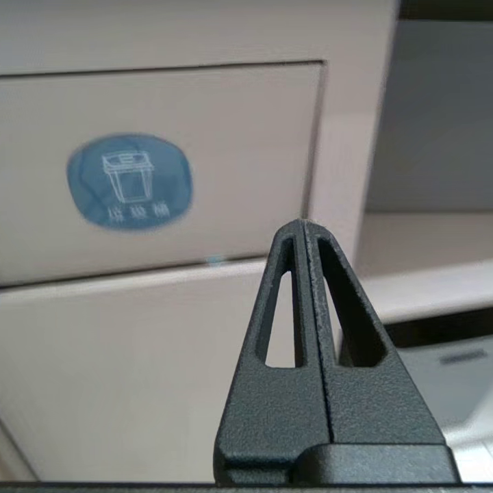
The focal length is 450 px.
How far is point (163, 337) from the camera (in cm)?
48.6
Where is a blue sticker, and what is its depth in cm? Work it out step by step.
Pixel: (129, 172)
Opposite edges: (68, 182), (191, 182)
Size in pixels = 191 - 68 = 123 px
True size: about 9.9 cm
Distance from the camera = focal length * true size / size in pixels = 450 * 9.9 / 123 = 36.2 cm
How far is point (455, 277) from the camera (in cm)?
63.3
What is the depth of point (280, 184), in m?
0.413
